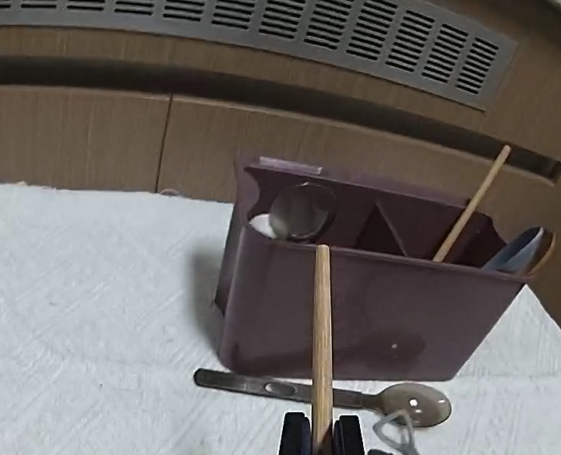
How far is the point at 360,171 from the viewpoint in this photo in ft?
1.478

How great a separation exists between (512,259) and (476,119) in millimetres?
224

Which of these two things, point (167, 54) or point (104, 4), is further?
point (167, 54)

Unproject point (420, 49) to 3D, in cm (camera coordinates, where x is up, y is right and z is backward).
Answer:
(15.8, 11.7, -38.6)

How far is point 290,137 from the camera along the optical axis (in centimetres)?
41.7

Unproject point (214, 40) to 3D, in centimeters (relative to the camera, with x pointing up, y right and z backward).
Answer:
(14.6, -5.2, -35.0)

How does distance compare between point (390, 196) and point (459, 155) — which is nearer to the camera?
point (390, 196)

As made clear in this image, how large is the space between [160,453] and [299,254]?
12.6 cm

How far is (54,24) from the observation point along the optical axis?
12.28 inches

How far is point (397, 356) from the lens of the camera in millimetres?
292

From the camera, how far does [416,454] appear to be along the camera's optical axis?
261 millimetres

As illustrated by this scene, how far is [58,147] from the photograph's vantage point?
0.373 m

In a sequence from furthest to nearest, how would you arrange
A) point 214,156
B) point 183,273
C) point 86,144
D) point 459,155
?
point 459,155 → point 214,156 → point 86,144 → point 183,273

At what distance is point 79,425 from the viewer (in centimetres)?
22.3

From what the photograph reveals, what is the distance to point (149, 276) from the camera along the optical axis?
333 millimetres

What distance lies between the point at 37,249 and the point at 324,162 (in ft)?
0.844

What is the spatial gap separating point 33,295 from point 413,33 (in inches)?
13.97

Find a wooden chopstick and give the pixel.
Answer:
(321, 320)
